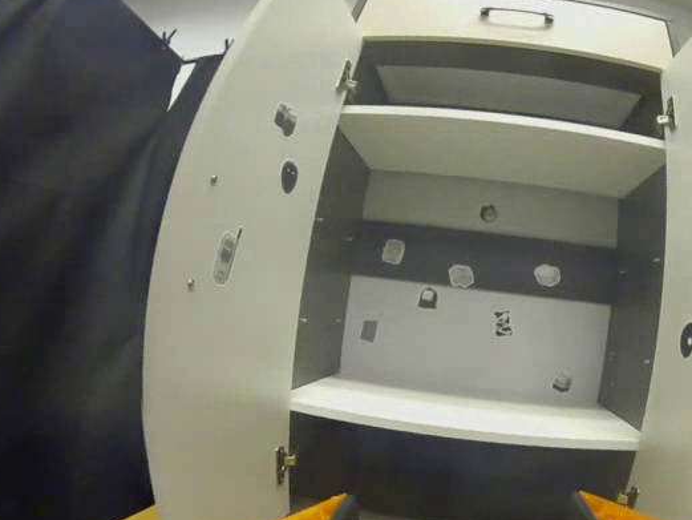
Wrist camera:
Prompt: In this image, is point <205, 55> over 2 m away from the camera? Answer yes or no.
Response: No.

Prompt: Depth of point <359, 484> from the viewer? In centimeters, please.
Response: 60.9 cm.

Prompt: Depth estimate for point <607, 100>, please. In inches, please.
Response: 23.5 in.

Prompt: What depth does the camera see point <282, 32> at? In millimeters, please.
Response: 382 mm.

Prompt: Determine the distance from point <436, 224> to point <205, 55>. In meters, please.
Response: 1.164 m.

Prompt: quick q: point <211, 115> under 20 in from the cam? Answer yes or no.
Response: Yes.

